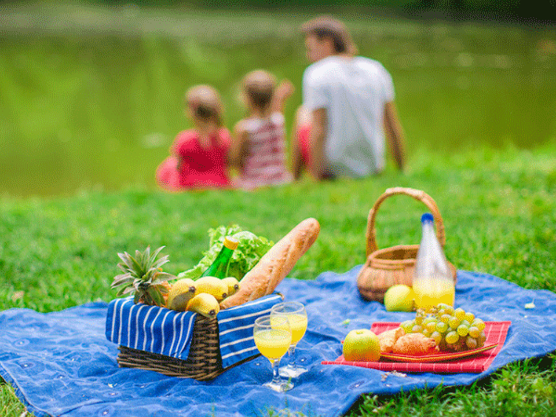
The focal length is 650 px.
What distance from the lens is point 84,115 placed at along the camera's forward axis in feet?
41.5

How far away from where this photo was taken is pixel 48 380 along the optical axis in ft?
9.94

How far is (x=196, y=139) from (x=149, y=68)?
1146 cm

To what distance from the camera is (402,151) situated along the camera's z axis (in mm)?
7504

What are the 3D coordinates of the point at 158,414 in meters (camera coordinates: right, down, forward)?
(-0.50, 0.86, 2.71)

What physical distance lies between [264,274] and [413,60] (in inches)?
658

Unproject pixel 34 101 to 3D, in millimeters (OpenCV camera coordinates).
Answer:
(-5206, -2296, 13818)

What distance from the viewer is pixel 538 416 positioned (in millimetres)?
2553

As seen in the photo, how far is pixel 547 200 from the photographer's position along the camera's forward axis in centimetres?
594

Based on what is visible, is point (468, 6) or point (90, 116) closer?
point (90, 116)

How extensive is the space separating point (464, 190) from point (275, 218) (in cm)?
200

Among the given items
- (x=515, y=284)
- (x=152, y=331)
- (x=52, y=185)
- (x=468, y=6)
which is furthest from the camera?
(x=468, y=6)

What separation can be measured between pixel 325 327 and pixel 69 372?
132 centimetres

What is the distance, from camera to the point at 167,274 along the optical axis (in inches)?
119

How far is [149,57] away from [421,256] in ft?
58.2

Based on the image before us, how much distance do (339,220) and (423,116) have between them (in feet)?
23.6

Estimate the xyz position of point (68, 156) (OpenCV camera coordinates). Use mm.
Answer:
(-3315, -827, 10222)

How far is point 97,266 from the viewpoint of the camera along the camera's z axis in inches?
196

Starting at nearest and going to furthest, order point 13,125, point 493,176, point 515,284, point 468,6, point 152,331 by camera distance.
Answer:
point 152,331, point 515,284, point 493,176, point 13,125, point 468,6

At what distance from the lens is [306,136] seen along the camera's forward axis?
766 cm

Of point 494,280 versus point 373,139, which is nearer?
point 494,280

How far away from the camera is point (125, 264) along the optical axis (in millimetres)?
3061

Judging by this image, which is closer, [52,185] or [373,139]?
[373,139]
